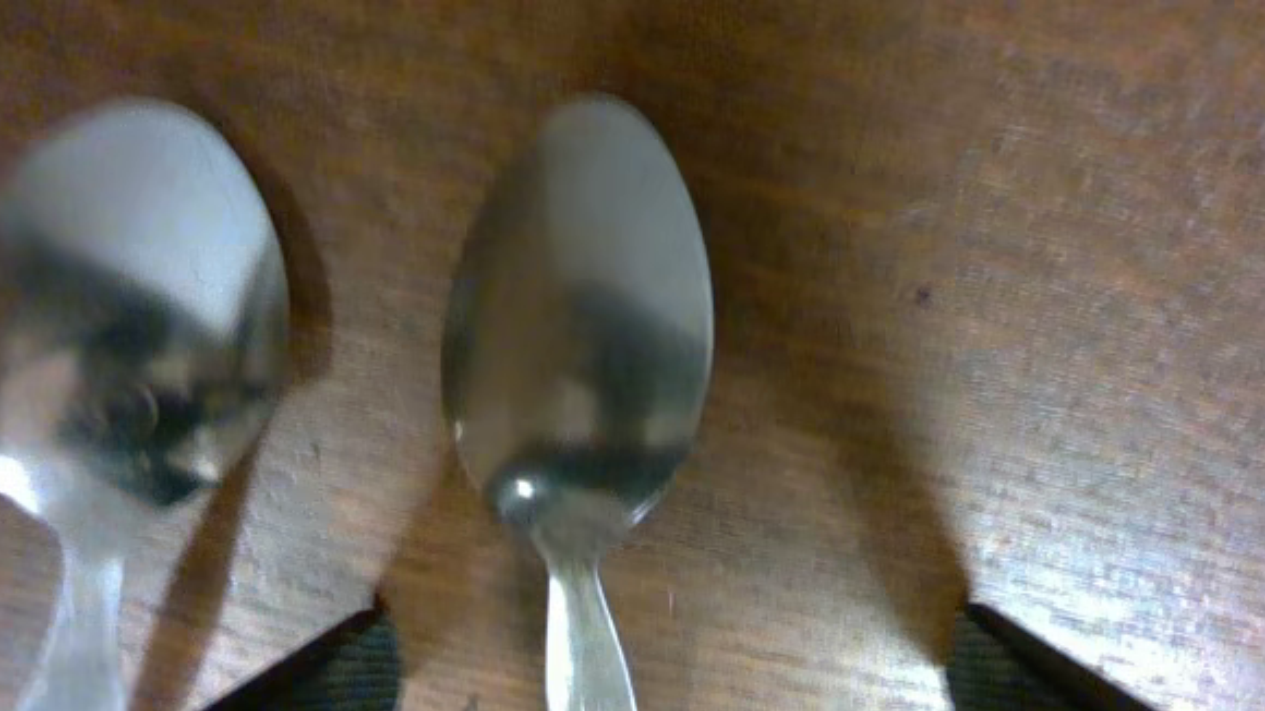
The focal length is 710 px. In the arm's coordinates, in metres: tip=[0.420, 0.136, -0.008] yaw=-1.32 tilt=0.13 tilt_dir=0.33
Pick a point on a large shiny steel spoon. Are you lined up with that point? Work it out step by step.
Large shiny steel spoon: pixel (581, 317)
Where the gripper would land: (669, 638)
Offset right in the image: about -0.009 m
Offset up in the image: about 0.047 m
Image right, in the arm's axes = (cos(yaw), sin(yaw)) = (cos(-1.32), sin(-1.32)) = (0.248, -0.969)
Image up, in the arm's axes = (-sin(yaw), cos(yaw)) = (0.969, 0.248)
Move = offset right * image right + offset up * image up = -0.009 * (0.248, -0.969) + 0.047 * (0.969, 0.248) = (0.043, 0.020) m
Target = tip + move = (0.420, 0.136) + (0.043, 0.020) = (0.463, 0.156) m
Length of the move = sqrt(0.043^2 + 0.020^2) = 0.047 m
Lined up (within 0.02 m)? 0.047 >= 0.02, so no
